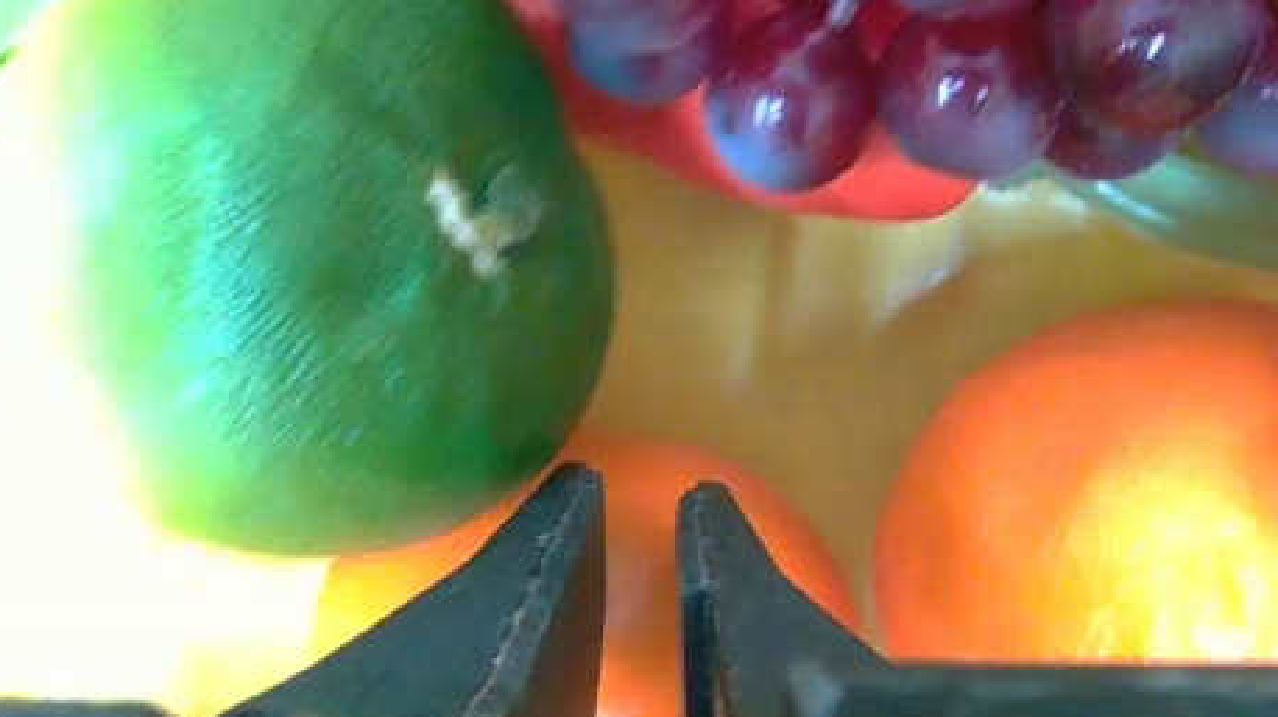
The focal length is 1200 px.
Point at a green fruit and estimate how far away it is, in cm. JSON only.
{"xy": [283, 118], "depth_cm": 11.2}
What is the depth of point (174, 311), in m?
0.111
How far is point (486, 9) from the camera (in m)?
0.128
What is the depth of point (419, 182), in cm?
11.7
